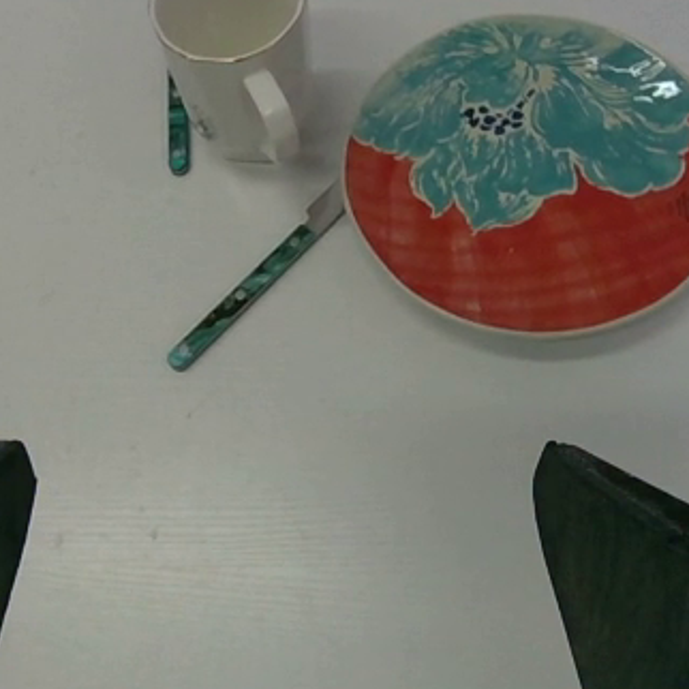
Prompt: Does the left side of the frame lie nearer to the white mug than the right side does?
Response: yes

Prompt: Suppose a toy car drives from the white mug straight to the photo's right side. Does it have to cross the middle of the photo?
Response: yes

